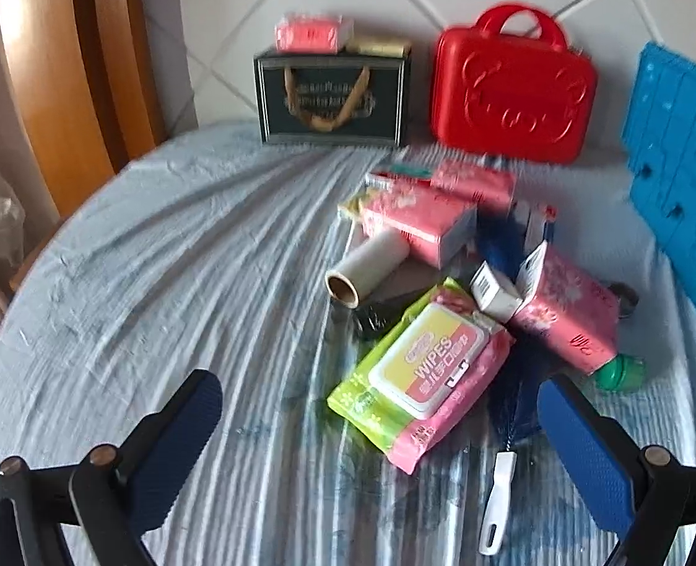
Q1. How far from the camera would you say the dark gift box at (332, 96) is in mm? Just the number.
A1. 603

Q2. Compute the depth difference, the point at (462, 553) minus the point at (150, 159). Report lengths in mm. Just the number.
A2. -443

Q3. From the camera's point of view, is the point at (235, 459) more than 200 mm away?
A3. yes

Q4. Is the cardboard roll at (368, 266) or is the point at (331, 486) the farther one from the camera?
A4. cardboard roll at (368, 266)

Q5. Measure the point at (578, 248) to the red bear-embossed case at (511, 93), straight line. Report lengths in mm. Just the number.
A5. 282

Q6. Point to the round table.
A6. (142, 281)

